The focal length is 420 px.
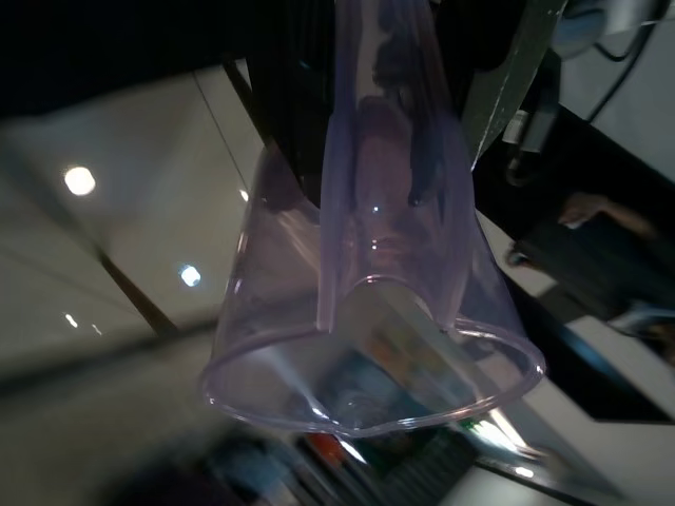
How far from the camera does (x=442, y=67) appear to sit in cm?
7.4

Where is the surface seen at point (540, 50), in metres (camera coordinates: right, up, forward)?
(0.033, 0.034, 0.068)

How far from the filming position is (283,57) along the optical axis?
0.205ft

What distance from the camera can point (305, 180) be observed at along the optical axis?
7.3 centimetres

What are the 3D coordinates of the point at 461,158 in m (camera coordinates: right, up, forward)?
(0.021, 0.017, 0.071)

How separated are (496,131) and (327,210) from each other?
32 millimetres

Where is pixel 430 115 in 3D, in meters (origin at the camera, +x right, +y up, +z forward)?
(0.017, 0.026, 0.075)

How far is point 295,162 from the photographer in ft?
0.23

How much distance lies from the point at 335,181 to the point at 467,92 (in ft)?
0.09

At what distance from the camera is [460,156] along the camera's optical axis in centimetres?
7.1

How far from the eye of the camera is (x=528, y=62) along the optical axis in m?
0.07

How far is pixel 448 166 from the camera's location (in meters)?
0.07

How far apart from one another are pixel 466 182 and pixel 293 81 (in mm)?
34

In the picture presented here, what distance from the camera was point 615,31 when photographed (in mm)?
310

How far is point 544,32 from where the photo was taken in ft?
0.21
